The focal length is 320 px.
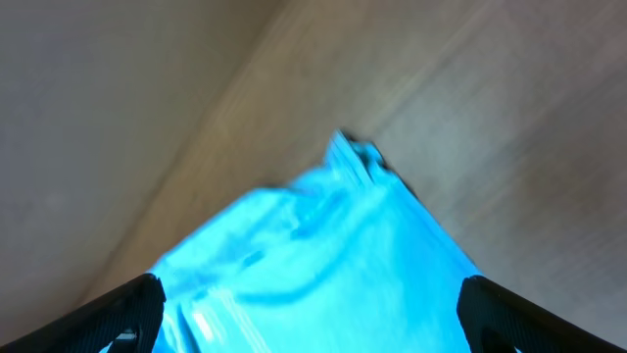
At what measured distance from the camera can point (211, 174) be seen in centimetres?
39.5

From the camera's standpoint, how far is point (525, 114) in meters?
0.240

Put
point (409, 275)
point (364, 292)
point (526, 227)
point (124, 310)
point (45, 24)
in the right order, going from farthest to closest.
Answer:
point (364, 292) > point (409, 275) > point (526, 227) > point (45, 24) > point (124, 310)

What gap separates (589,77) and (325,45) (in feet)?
0.696

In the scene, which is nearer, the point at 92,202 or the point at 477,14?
the point at 477,14

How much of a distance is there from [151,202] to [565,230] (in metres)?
0.468

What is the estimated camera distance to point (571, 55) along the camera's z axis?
225 millimetres

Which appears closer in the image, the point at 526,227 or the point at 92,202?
the point at 526,227

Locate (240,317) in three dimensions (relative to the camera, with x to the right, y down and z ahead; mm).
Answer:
(-85, 173, 385)

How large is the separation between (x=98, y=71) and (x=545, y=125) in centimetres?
35.0

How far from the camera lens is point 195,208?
41.1 centimetres

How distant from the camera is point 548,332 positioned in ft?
0.202

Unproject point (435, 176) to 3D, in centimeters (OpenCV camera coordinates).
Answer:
(10.7, 0.2, 27.3)

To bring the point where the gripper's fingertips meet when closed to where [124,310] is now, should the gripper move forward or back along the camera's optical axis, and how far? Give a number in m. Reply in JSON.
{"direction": "back", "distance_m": 0.019}

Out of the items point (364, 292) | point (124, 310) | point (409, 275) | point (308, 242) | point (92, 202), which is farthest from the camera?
point (92, 202)

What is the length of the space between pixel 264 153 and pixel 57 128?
0.613ft

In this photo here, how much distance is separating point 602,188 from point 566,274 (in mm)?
66

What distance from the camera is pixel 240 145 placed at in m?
0.371

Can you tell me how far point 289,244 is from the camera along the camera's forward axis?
1.135 feet

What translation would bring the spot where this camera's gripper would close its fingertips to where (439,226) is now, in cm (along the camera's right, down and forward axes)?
(11.1, 0.9, 17.8)

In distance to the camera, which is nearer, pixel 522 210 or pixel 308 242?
pixel 522 210

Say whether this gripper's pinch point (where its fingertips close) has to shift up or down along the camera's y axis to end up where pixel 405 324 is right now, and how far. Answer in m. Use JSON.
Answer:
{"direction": "down", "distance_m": 0.102}

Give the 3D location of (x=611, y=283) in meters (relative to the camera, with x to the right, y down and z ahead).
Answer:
(0.211, 0.076, 0.222)

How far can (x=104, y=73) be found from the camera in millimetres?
260

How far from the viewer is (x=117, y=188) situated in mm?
381

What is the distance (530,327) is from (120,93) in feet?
1.068

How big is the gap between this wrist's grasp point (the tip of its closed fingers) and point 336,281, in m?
0.241
